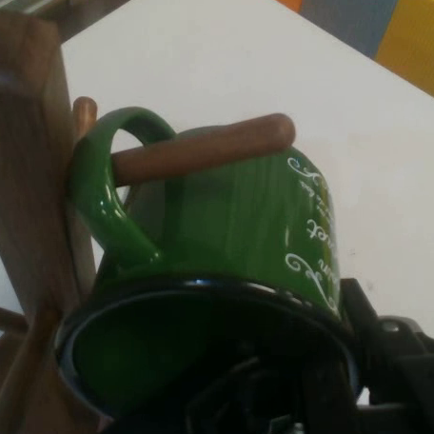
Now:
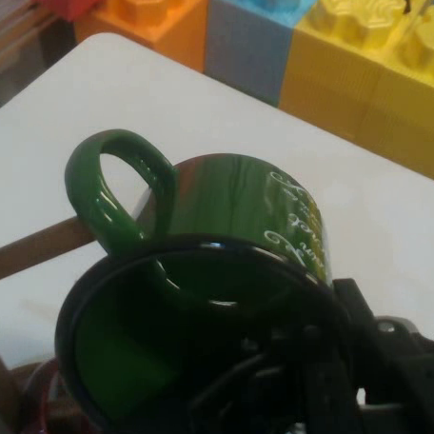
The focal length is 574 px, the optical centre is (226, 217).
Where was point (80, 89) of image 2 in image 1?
[173, 15]
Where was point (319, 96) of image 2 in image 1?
[418, 62]
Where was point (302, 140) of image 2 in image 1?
[403, 102]
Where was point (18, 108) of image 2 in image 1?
[108, 25]
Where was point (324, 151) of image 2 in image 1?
[426, 118]
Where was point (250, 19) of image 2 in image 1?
out of view
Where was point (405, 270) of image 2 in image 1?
out of view
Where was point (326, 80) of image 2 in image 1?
[431, 45]
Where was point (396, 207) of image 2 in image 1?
out of view
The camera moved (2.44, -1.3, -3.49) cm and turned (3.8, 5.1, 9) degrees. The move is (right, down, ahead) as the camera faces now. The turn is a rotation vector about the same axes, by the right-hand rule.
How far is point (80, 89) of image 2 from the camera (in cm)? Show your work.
Same point in image 1: (173, 15)
Lens distortion: small
Without the rotation = (173, 15) rotated by (-3.8, -5.1, -9) degrees = (95, 69)
Parallax in y = 69 - 89 = -20 px
Pixels from centre = 69 - 217 = -148 px
Depth = (focal length · move down - pixels from centre · move ahead) / parallax = (574 · (-1.3) - (-148) · (-3.49)) / (-20) = (-746.2 - 516.52) / (-20) = -1262.72 / (-20) = 63.1 cm
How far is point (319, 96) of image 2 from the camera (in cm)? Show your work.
Same point in image 1: (418, 62)
Lens distortion: small
Without the rotation = (418, 62) rotated by (-3.8, -5.1, -9) degrees = (338, 82)
Parallax in x = 338 - 319 = 19 px
Pixels from centre = 338 - 226 = 112 px
Depth = (focal length · move right - pixels from centre · move ahead) / parallax = (574 · 2.44 - 112 · (-3.49)) / 19 = (1400.56 - (-390.88)) / 19 = 1791.44 / 19 = 94.3 cm
